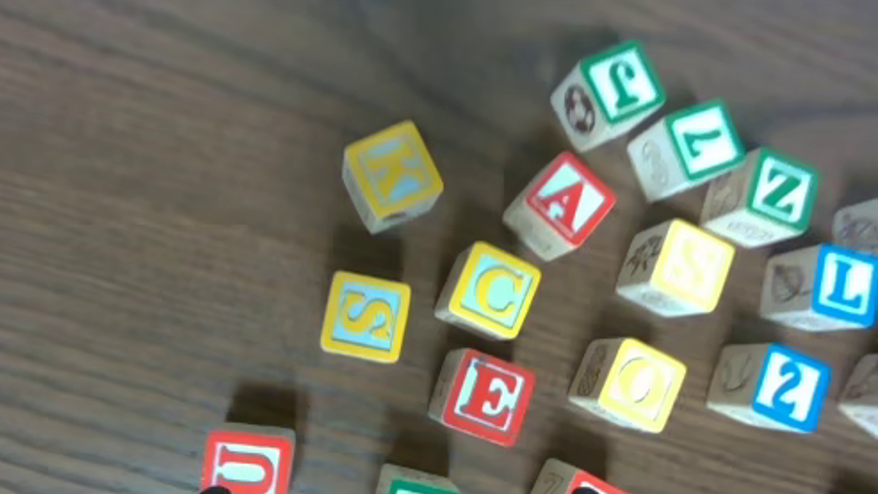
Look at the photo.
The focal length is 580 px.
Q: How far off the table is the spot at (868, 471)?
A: Its height is 0 mm.
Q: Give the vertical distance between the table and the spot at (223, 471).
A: Its height is 30 mm.
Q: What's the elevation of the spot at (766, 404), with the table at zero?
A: Its height is 30 mm.
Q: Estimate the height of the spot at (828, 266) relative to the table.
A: Its height is 30 mm.
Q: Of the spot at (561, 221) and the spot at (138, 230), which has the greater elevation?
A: It's the spot at (561, 221).
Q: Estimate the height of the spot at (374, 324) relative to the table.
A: Its height is 30 mm.
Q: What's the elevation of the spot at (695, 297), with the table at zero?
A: It's 30 mm up.
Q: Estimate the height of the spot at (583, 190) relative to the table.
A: It's 30 mm up.
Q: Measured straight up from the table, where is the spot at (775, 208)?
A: Its height is 30 mm.
